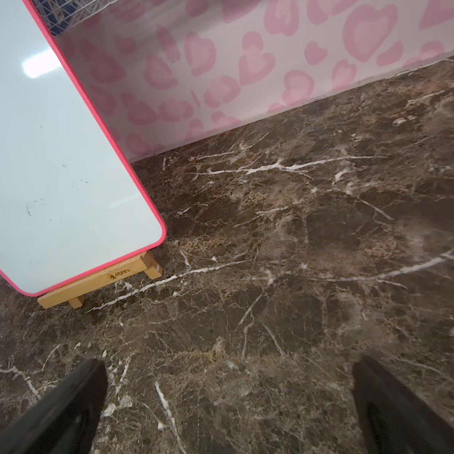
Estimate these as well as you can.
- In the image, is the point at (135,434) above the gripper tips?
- no
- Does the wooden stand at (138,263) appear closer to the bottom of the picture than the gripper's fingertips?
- no
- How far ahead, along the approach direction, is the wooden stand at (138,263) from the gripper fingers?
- 22.1 cm
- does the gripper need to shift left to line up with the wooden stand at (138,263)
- yes
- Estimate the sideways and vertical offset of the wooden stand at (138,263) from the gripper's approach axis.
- 11.8 cm left, 10.4 cm down
